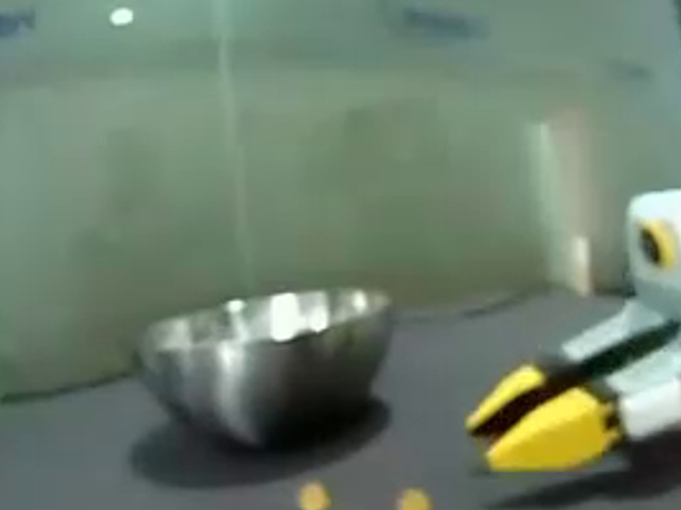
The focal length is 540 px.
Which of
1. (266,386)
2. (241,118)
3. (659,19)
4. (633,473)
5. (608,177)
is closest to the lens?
(633,473)

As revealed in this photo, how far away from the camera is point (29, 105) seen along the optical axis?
2.186 ft

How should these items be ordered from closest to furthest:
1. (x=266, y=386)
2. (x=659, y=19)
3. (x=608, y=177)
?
(x=266, y=386), (x=608, y=177), (x=659, y=19)

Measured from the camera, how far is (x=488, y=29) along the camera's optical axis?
39.54 inches

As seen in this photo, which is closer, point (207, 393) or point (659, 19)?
point (207, 393)

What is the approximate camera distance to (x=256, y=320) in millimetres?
481

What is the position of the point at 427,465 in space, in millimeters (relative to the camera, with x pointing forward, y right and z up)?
(300, 51, -124)

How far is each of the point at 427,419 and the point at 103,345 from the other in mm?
530

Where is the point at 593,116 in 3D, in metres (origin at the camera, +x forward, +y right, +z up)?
(1.128, 0.568, 0.343)

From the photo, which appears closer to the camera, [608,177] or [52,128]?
[52,128]

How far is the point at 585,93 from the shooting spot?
1120mm

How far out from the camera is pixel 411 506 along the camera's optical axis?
0.246 meters

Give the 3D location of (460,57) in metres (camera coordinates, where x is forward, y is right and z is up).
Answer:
(0.975, 0.218, 0.387)

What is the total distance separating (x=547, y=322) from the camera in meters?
0.664

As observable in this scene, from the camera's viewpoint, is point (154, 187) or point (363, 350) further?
point (154, 187)

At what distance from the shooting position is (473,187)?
38.60 inches

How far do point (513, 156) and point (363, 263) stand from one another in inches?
15.55

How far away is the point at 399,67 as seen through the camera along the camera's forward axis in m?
0.917

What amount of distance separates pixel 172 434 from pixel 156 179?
435 mm

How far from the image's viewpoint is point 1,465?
39.4 cm

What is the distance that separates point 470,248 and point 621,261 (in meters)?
0.466

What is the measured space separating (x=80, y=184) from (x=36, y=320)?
198 millimetres

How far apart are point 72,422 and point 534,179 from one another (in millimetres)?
926
